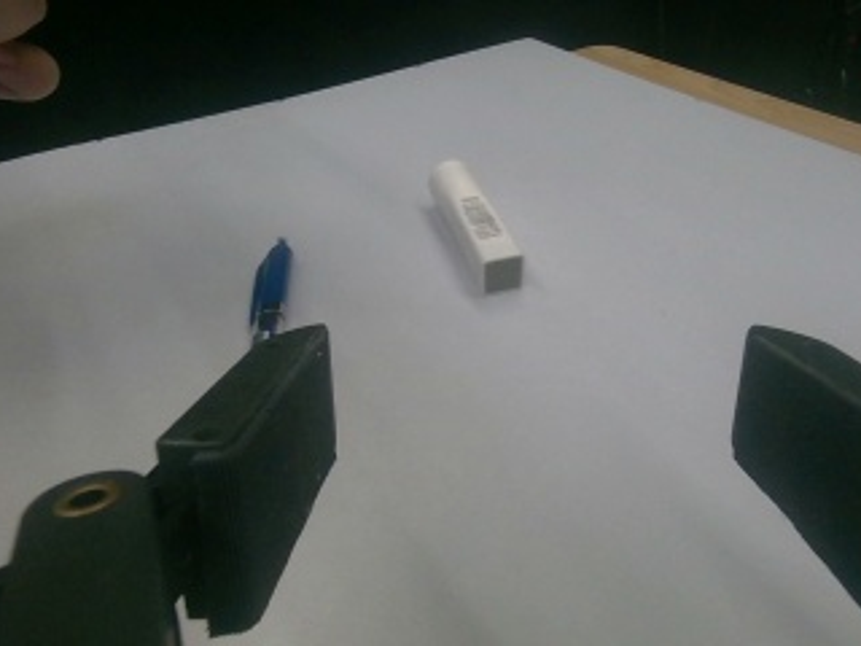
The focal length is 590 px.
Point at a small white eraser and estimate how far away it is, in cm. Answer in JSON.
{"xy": [493, 254], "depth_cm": 25.2}
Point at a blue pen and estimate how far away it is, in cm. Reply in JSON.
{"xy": [270, 283], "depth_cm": 25.6}
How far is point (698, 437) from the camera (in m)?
0.200
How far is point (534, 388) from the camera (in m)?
0.219
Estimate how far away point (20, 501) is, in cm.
18.6
